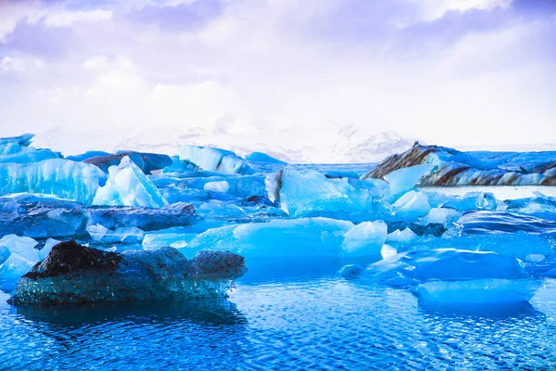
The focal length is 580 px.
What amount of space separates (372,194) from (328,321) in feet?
25.7

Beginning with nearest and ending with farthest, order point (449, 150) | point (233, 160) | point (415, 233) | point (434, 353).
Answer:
point (434, 353) → point (415, 233) → point (233, 160) → point (449, 150)

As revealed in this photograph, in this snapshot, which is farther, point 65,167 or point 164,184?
point 164,184

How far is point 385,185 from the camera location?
11812mm

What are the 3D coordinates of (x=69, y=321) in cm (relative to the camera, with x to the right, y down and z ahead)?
(-112, 73, 311)

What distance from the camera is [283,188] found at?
9094 millimetres

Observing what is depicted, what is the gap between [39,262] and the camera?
3.63m

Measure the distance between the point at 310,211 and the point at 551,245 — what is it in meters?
4.10

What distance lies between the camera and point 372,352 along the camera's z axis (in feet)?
8.28

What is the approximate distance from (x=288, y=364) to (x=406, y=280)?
189 cm

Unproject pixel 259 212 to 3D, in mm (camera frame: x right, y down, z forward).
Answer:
(-343, 519, 10969)

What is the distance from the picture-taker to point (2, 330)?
2.95 metres

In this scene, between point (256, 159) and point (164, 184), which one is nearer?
point (164, 184)

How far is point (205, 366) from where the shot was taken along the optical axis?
7.80 ft

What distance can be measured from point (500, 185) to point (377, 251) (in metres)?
21.0

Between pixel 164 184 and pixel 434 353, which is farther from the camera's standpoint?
pixel 164 184

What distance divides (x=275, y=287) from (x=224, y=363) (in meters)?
1.65

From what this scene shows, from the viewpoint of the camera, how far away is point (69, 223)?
309 inches

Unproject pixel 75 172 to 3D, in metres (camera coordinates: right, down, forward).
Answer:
(-4.02, -0.25, 11.47)

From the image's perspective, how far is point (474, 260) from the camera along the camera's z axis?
4.11m

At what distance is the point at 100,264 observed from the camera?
3547 mm

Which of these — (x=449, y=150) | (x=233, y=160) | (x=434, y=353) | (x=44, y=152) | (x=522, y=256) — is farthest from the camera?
(x=449, y=150)

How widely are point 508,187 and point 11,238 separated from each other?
2139 centimetres
